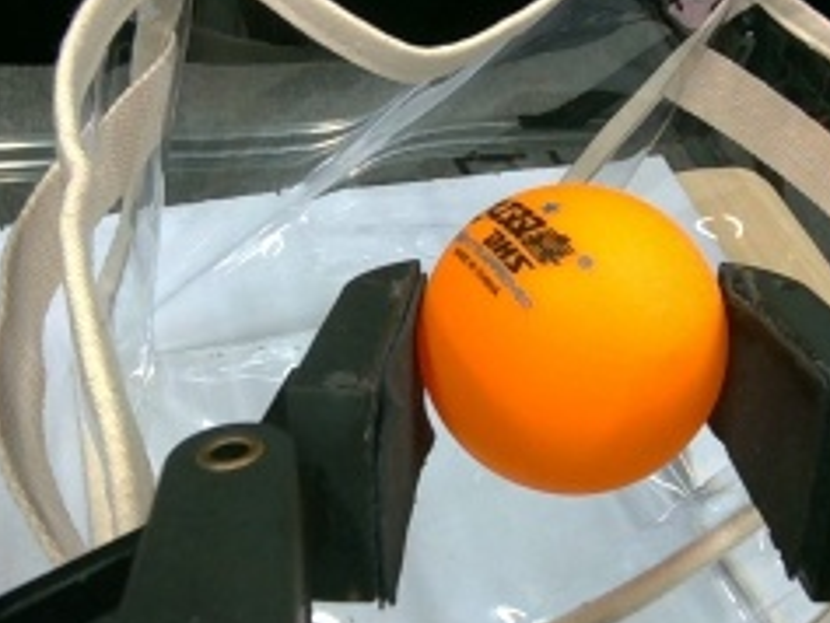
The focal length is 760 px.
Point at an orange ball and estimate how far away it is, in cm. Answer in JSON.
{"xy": [572, 334], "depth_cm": 6.9}
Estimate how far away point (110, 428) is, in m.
0.08
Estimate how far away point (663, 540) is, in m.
0.34
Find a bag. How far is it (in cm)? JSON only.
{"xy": [824, 169], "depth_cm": 30.6}
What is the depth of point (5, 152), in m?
1.20
